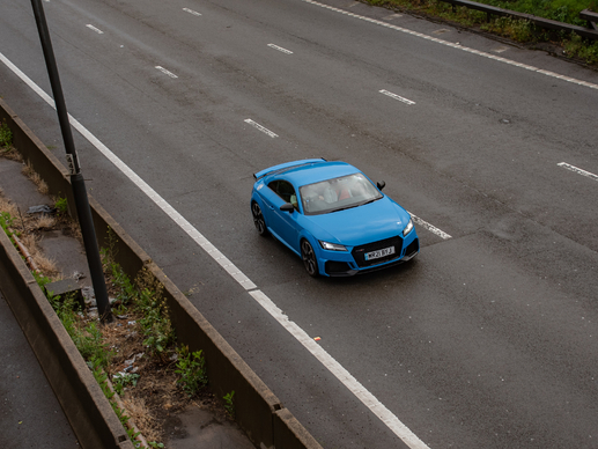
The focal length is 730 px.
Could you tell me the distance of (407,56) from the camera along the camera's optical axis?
74.7 feet

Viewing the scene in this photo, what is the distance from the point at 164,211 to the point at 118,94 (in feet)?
26.6

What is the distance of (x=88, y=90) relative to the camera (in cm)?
2140

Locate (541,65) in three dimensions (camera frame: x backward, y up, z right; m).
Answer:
(-20.83, 4.60, 7.03)

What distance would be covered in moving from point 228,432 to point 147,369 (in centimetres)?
185

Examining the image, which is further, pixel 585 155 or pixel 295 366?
pixel 585 155

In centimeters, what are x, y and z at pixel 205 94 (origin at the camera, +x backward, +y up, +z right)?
(-2078, 370, -266)

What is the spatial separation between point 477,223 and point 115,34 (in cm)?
1858

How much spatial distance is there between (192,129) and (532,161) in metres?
8.29

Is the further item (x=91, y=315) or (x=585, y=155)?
(x=585, y=155)

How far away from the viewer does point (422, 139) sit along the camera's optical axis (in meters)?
17.0

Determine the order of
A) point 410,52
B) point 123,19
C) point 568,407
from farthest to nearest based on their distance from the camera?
point 123,19
point 410,52
point 568,407

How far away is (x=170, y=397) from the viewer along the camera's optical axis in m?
9.15

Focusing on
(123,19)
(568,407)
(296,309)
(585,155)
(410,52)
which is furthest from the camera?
(123,19)

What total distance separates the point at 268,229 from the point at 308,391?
172 inches

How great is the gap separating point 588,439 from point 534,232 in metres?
5.20

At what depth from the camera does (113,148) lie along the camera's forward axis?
17407 millimetres

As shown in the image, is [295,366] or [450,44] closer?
[295,366]

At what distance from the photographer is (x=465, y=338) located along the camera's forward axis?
9855 mm

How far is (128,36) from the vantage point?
26694mm

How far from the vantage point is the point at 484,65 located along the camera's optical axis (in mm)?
21386

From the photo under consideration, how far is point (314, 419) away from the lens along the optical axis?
862 centimetres

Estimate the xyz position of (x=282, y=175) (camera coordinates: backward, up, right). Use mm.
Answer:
(-12773, 862, -283)
